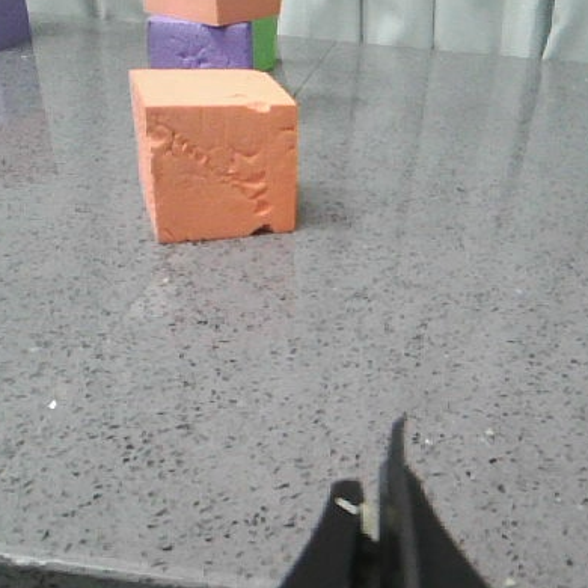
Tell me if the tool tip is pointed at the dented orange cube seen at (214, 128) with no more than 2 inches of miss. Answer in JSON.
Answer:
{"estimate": false}
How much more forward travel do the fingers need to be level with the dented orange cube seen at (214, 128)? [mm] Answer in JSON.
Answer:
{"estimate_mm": 219}
